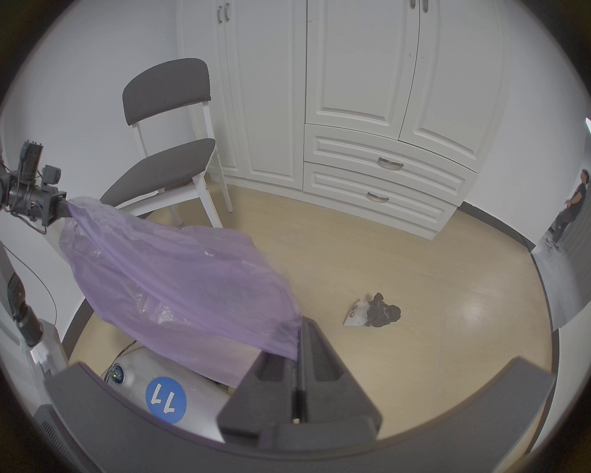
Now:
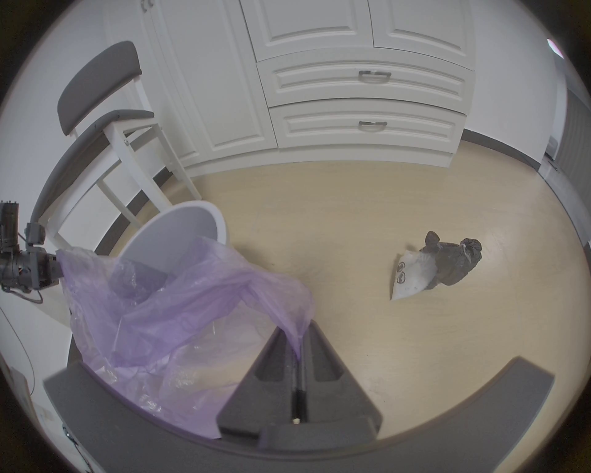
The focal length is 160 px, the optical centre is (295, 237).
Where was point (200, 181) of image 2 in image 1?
[233, 191]
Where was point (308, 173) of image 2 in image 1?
[319, 219]
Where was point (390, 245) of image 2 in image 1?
[355, 292]
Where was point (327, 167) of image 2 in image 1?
[335, 217]
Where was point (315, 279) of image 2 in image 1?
[302, 300]
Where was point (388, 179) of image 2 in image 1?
[376, 241]
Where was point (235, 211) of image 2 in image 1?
[259, 234]
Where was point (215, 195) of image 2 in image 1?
[245, 212]
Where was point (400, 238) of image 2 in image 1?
[364, 289]
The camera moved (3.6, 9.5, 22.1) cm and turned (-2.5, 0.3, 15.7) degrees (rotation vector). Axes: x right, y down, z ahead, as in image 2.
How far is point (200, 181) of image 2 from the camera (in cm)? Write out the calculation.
Same point in image 1: (233, 191)
Lens distortion: too large to triangulate
Depth: about 81.5 cm
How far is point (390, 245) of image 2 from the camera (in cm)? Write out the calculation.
Same point in image 1: (355, 292)
Lens distortion: too large to triangulate
Depth: about 36.8 cm
